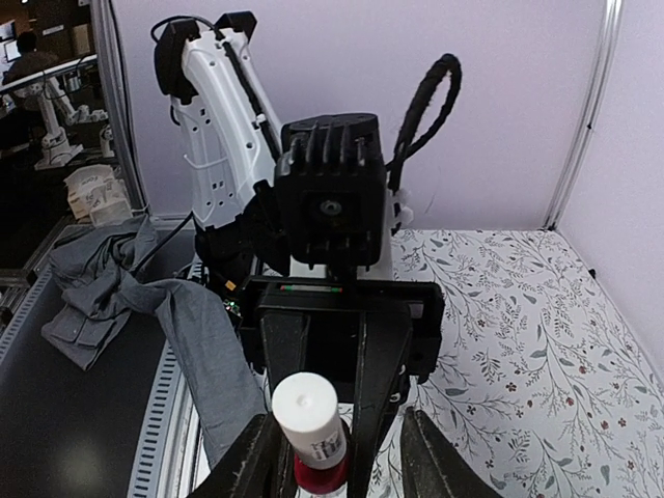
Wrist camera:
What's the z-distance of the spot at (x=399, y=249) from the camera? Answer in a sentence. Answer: That's 70.1 cm.
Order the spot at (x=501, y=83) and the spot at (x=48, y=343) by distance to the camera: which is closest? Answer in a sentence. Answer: The spot at (x=48, y=343) is the nearer one.
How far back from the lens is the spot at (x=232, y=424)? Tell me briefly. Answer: About 35.7 cm.
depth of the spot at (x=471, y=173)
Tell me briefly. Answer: Maybe 74.9 cm.
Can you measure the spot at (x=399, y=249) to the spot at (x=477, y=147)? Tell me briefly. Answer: ~28.7 cm
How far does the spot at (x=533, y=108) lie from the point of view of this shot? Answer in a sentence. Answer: It's roughly 64.9 cm from the lens.
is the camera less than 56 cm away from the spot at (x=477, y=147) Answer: no
